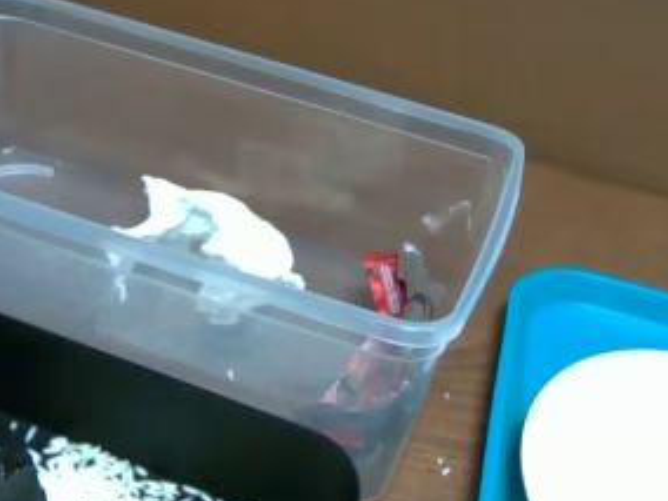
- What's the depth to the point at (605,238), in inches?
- 20.2 inches
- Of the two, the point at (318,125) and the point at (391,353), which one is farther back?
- the point at (318,125)
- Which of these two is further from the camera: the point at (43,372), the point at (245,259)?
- the point at (245,259)
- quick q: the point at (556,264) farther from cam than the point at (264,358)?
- yes
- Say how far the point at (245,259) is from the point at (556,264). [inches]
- 8.2 inches
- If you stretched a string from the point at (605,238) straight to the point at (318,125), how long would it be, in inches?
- 9.0 inches
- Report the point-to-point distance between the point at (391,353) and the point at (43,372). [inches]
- 5.4 inches
